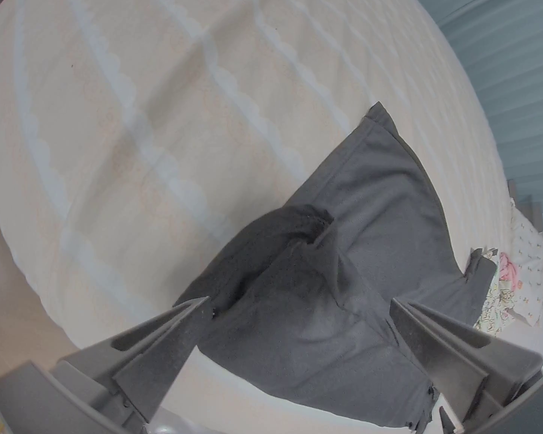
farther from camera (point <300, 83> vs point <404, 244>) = point <404, 244>
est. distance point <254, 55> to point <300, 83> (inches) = 2
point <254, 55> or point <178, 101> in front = point <178, 101>
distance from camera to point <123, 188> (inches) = 4
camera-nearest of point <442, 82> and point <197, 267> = point <197, 267>
